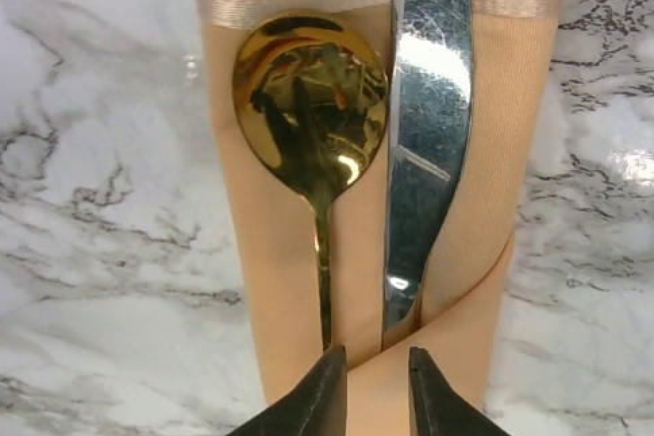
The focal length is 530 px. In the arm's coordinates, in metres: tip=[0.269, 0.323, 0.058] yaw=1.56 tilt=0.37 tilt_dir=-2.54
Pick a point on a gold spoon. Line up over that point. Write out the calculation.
Gold spoon: at (310, 83)
Where the gripper would land: (399, 303)
Error right in the picture: about -0.019 m
Error up in the picture: about 0.071 m
Picture right, in the arm's axes = (cos(yaw), sin(yaw)) = (cos(1.56), sin(1.56)) = (0.011, 1.000)
Picture up, in the arm's axes = (-sin(yaw), cos(yaw)) = (-1.000, 0.011)
Move = error right * picture right + error up * picture up = -0.019 * (0.011, 1.000) + 0.071 * (-1.000, 0.011) = (-0.071, -0.018) m
New position = tip + move = (0.269, 0.323) + (-0.071, -0.018) = (0.198, 0.305) m
Length of the move = sqrt((-0.071)^2 + (-0.018)^2) = 0.073 m
Lined up before the move (within 0.02 m)? 0.073 >= 0.02, so no
